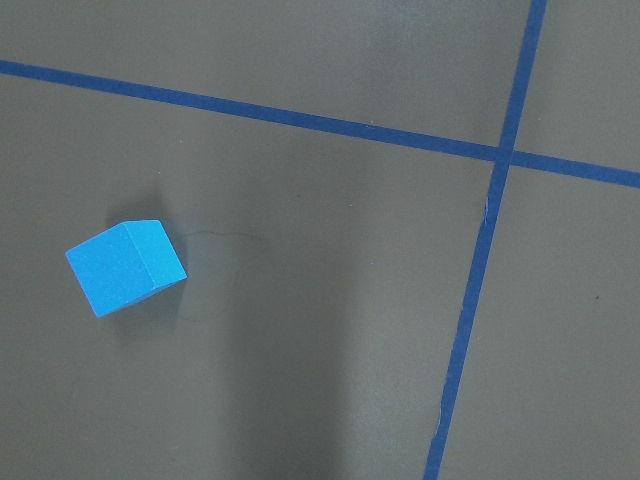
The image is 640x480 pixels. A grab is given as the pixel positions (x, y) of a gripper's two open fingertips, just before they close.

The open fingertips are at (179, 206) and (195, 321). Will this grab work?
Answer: No

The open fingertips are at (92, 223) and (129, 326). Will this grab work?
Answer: Yes

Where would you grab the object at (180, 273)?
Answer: [[110, 220], [158, 308]]

